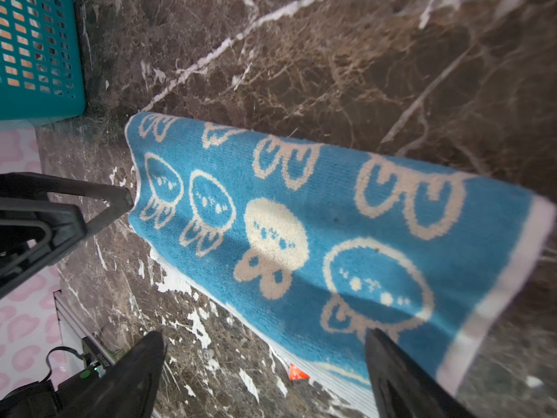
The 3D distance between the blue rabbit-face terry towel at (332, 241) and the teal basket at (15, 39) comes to 37 cm.
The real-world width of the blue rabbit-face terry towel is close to 12 cm.
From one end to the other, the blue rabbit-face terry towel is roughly 25 cm.
